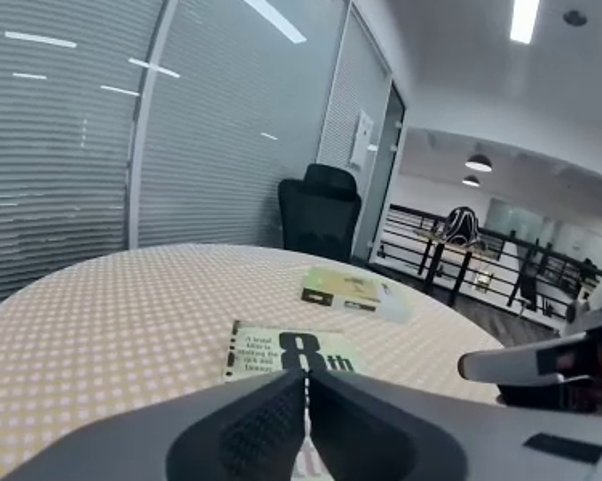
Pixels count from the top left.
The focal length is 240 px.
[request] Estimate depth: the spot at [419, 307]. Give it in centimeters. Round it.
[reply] It's about 57cm away.
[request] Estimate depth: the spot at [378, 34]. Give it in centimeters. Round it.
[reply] It's about 170cm away.
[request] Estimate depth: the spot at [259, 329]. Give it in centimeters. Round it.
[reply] It's about 32cm away.
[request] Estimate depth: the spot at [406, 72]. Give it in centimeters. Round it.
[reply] It's about 248cm away.
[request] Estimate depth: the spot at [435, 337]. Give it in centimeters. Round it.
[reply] It's about 44cm away.
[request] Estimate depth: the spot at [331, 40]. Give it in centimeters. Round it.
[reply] It's about 130cm away.
